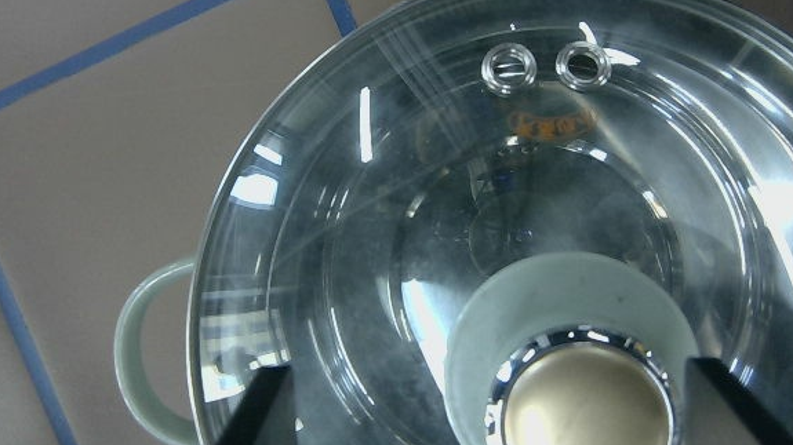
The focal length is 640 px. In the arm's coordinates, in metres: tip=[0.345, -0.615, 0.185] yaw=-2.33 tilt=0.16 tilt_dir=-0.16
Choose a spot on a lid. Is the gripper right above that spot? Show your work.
Lid: at (688, 182)
Going straight down, the gripper lands at: (484, 375)
Offset right in the image ≈ 0.082 m
Offset up in the image ≈ 0.045 m
Image right, in the arm's axes = (cos(yaw), sin(yaw)) = (cos(-2.33), sin(-2.33)) = (-0.688, -0.725)
Image up, in the arm's axes = (-sin(yaw), cos(yaw)) = (0.725, -0.688)
Move = offset right × image right + offset up × image up = 0.082 × (-0.688, -0.725) + 0.045 × (0.725, -0.688) = (-0.024, -0.090) m
Target = tip + move = (0.345, -0.615) + (-0.024, -0.090) = (0.321, -0.705) m
Length of the move = √((-0.024)² + (-0.090)²) = 0.093 m
Lined up (within 0.02 m)? 0.093 ≥ 0.02, so no
